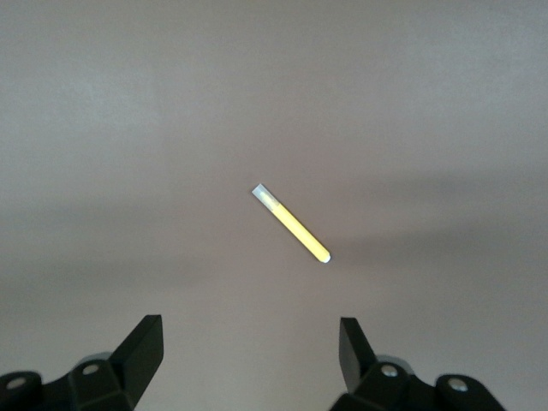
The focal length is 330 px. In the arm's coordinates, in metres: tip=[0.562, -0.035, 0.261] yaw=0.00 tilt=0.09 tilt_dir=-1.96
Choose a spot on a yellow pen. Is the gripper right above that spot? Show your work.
Yellow pen: pixel (291, 225)
Spot straight below the gripper: (272, 213)
Gap right in the image ≈ 0.024 m
Gap up in the image ≈ -0.017 m
Image right, in the arm's axes = (cos(yaw), sin(yaw)) = (cos(0.00), sin(0.00)) = (1.000, 0.000)
Image up, in the arm's axes = (-sin(yaw), cos(yaw)) = (0.000, 1.000)
Move = gap right * image right + gap up * image up = 0.024 * (1.000, 0.000) + (-0.017) * (0.000, 1.000) = (0.024, -0.017) m
New position = tip + move = (0.562, -0.035) + (0.024, -0.017) = (0.586, -0.052) m
Length of the move = sqrt(0.024^2 + (-0.017)^2) = 0.029 m
Lined up (within 0.02 m)? 0.029 >= 0.02, so no
